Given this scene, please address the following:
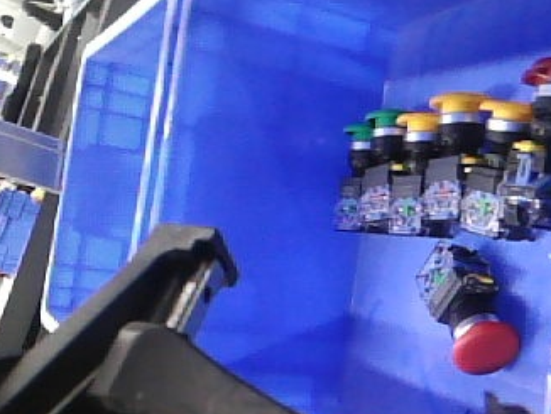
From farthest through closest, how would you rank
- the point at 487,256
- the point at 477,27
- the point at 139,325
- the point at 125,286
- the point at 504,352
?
the point at 477,27, the point at 487,256, the point at 504,352, the point at 125,286, the point at 139,325

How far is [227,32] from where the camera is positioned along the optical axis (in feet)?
1.888

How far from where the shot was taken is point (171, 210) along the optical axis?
1.833 ft

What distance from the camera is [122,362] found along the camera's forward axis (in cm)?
17.1

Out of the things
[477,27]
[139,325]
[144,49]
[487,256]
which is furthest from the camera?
[144,49]

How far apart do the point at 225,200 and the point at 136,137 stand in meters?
0.405

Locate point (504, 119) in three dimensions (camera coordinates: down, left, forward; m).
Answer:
(-0.045, -0.117, 0.419)

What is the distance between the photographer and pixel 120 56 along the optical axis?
906 millimetres

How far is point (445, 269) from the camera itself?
0.456 metres

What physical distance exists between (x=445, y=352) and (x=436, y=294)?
41 millimetres

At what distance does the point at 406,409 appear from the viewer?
498mm

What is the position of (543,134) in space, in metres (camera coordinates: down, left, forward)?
(-0.034, -0.125, 0.379)

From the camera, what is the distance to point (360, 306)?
0.581 metres

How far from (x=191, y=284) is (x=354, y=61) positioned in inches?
16.39

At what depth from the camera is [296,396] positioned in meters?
0.580

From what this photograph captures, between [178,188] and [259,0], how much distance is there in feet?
0.456

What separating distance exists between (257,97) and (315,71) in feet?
0.153

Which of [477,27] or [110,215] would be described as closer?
[477,27]

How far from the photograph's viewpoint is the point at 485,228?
17.17 inches

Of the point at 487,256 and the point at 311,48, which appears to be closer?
the point at 487,256

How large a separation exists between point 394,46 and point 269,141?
0.115 metres

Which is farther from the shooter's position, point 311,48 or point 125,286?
point 311,48

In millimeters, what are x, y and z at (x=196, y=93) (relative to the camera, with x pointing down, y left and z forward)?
(-76, 52, 571)
